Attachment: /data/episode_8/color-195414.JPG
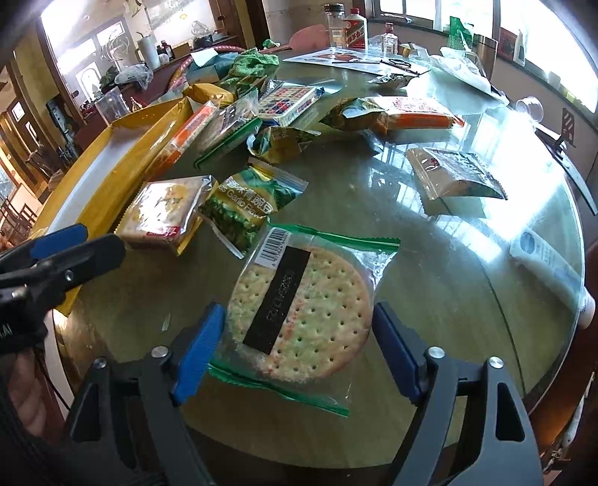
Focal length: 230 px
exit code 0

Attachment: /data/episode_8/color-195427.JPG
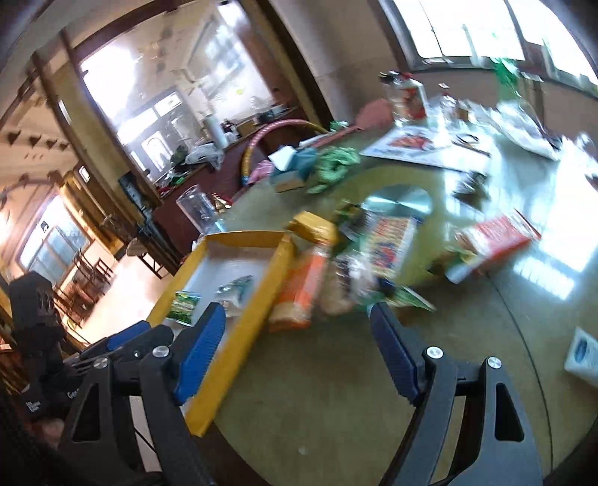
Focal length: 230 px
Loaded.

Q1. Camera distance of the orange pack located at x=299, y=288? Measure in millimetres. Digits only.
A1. 264

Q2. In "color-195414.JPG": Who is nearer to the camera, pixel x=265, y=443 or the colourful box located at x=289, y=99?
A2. pixel x=265, y=443

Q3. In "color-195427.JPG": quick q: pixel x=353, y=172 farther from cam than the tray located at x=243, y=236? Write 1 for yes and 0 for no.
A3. 1

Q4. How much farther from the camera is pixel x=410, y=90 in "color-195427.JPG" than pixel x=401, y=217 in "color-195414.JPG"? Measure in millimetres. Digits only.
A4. 383

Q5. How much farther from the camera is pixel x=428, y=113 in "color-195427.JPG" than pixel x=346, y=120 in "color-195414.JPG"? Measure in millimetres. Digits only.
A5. 417

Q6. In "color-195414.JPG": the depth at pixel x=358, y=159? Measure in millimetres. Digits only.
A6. 228

